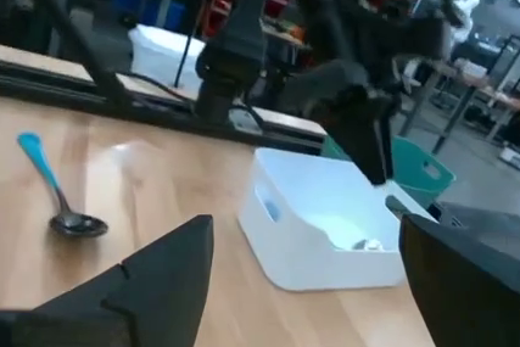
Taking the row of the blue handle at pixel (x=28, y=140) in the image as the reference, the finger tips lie below it.
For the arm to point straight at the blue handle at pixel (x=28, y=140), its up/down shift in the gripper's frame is 2.8 inches down.
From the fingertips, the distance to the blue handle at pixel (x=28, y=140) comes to 16.3 inches.
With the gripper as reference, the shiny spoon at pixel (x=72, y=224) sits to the left.
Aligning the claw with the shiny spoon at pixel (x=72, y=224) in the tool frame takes 6.8 inches left and 4.2 inches down.
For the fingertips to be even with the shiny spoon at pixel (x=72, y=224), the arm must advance 7.4 inches.
